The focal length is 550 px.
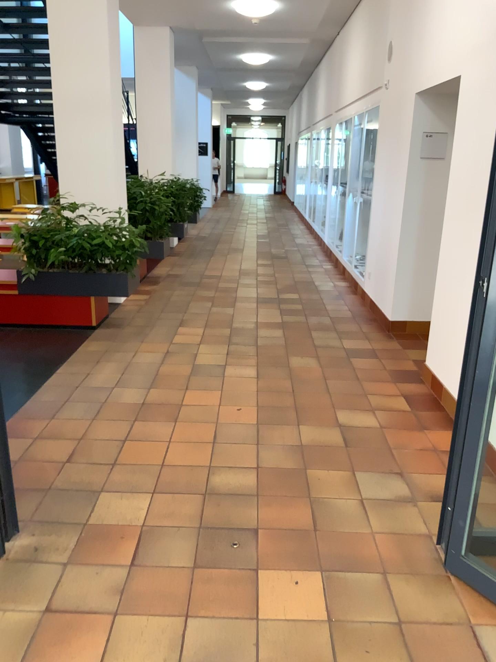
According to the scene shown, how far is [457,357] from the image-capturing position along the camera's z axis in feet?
11.6

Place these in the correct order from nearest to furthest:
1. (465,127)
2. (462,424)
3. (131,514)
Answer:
1. (462,424)
2. (131,514)
3. (465,127)

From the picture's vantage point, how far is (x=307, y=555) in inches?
89.6

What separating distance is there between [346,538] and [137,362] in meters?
2.46

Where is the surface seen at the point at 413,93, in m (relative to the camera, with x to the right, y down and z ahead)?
(1.34, -1.86, 4.47)

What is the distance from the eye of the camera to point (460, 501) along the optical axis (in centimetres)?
210

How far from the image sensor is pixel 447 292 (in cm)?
371

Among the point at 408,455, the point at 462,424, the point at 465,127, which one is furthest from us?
the point at 465,127

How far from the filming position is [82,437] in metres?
3.18

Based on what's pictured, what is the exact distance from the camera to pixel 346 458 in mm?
3031

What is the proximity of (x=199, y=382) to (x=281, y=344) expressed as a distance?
1.10 meters

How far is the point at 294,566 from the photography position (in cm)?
221

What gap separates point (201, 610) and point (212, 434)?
133 centimetres

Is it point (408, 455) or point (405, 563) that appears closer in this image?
point (405, 563)

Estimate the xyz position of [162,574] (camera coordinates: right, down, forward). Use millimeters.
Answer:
(-329, 977, 2158)

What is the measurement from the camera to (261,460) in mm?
2996

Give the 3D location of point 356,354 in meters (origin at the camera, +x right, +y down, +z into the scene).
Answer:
(0.92, 0.26, 4.65)

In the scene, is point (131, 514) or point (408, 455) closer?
point (131, 514)

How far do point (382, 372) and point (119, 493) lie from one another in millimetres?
2357

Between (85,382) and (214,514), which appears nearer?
(214,514)

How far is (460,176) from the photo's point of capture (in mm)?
3559

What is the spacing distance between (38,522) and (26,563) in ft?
0.84

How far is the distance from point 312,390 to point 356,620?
80.4 inches
